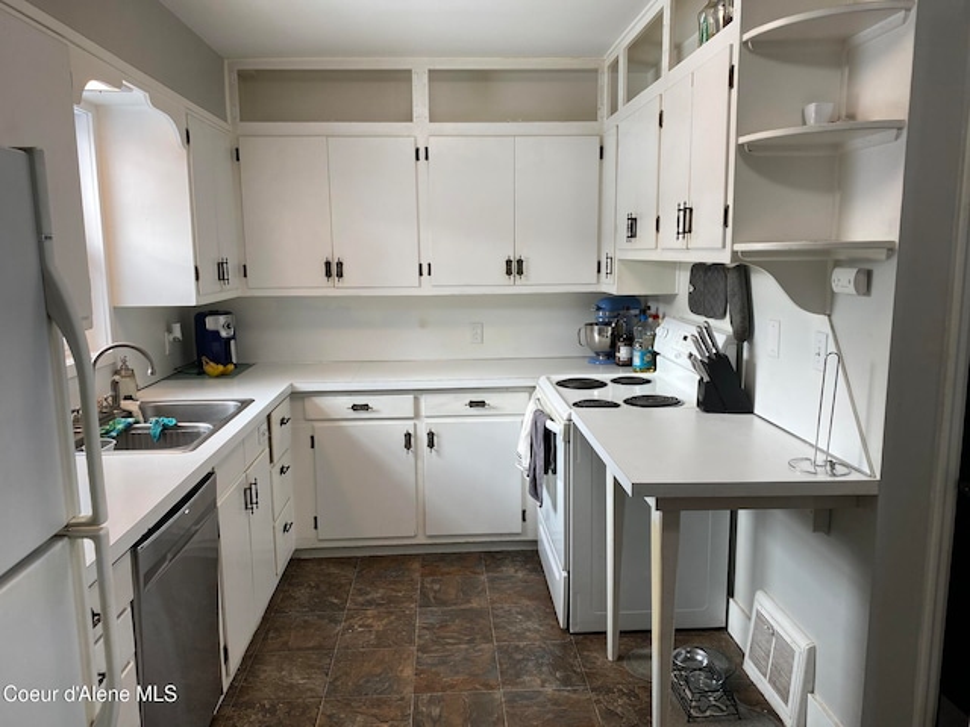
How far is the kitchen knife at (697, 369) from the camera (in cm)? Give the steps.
Edges: (690, 352), (708, 382)
Real span across the view ≈ 12.7 cm
Span in pixels = √((708 − 690)² + (382 − 352)²) = 35 px
Focal length ≈ 710 px
Distance = focal length × real span / span in pixels = 710 × 12.7 / 35 = 257.6 cm
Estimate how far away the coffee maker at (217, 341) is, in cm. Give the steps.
Edges: (217, 310), (217, 365)
Real span across the view ≈ 27.7 cm
Span in pixels = 365 − 310 = 55 px
Distance = focal length × real span / span in pixels = 710 × 27.7 / 55 = 357.6 cm
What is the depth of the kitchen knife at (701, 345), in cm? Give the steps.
Edges: (695, 327), (705, 358)
Real span across the view ≈ 12.2 cm
Span in pixels = √((705 − 695)² + (358 − 327)²) = 33 px
Distance = focal length × real span / span in pixels = 710 × 12.2 / 33 = 262.5 cm
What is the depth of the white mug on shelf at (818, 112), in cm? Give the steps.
Edges: (802, 113), (834, 113)
Real span across the view ≈ 8.5 cm
Span in pixels = 834 − 802 = 32 px
Distance = focal length × real span / span in pixels = 710 × 8.5 / 32 = 188.6 cm
